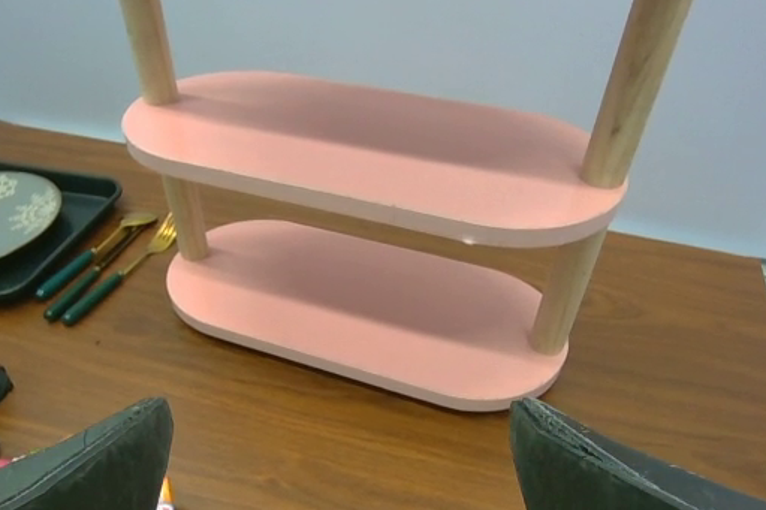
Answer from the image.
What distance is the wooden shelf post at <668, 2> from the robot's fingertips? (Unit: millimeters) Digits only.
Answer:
311
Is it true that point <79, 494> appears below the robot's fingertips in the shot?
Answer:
yes
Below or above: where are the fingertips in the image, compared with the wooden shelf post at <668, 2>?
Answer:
below
